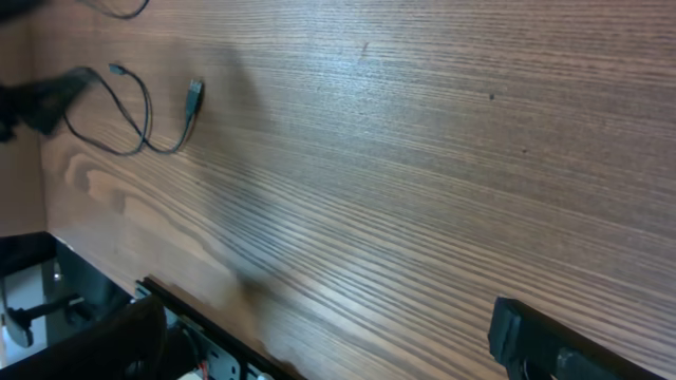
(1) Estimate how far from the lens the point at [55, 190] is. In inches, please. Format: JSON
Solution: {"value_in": 27.2}
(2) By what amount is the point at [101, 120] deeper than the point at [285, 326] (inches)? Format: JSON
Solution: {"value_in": 6.1}
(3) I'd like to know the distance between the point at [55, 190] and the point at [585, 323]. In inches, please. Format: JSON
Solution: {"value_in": 34.5}
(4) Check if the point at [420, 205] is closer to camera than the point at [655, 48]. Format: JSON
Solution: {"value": false}
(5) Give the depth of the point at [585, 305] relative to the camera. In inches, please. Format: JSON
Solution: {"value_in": 9.1}
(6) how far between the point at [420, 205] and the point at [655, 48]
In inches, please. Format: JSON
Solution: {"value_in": 6.7}
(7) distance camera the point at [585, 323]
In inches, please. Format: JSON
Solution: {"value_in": 9.1}
